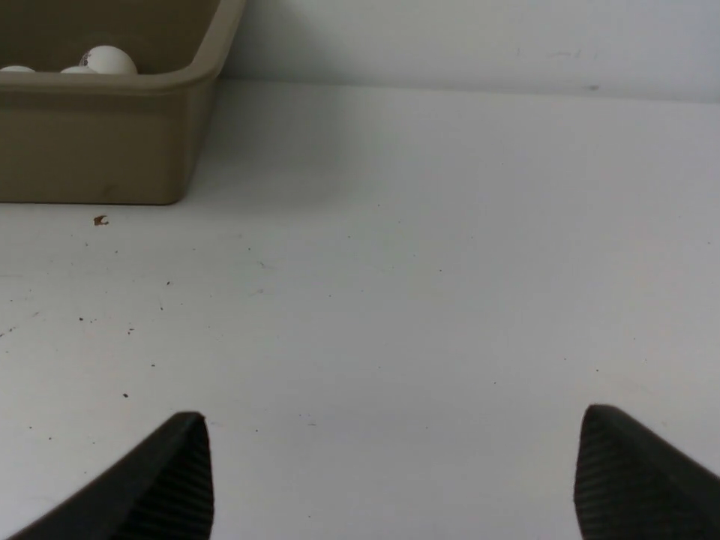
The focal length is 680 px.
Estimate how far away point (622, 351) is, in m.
0.341
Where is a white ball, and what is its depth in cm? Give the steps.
Location: (107, 61)
Edge pixels: (82, 59), (131, 59)
Apparent span = 131 - 82 = 49 px
Actual span ≈ 3.3 cm
Distance from the camera = focal length * actual span / apparent span = 680 * 3.3 / 49 = 45.8 cm
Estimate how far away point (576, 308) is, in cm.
36.4
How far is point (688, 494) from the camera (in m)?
0.086
